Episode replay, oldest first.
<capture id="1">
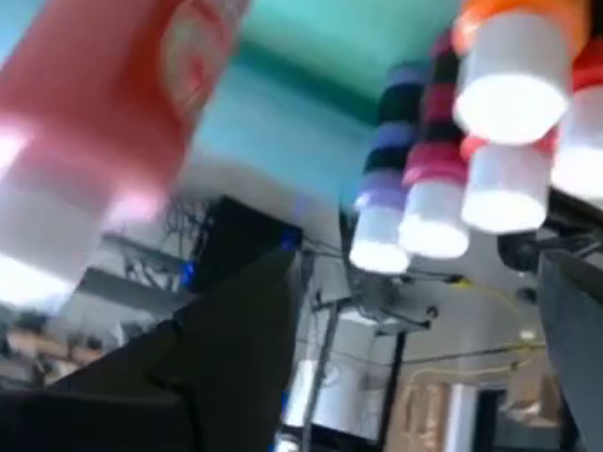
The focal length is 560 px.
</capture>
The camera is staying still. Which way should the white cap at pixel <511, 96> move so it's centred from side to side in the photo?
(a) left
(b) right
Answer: (a) left
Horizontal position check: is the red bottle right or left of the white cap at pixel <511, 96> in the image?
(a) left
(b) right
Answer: (a) left
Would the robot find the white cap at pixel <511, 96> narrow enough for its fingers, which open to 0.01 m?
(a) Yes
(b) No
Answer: (b) No
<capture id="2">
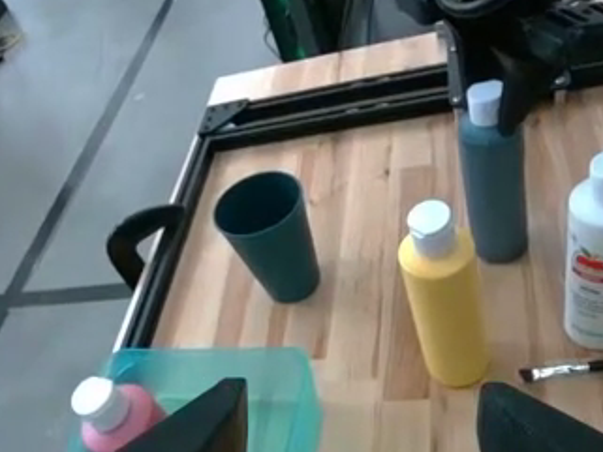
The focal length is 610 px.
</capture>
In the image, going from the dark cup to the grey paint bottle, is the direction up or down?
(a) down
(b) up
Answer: (b) up
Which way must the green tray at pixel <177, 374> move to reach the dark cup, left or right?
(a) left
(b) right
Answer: (b) right
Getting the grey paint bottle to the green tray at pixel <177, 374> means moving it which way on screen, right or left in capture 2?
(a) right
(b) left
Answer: (b) left
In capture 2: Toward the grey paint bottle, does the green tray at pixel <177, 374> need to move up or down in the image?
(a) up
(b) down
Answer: (a) up
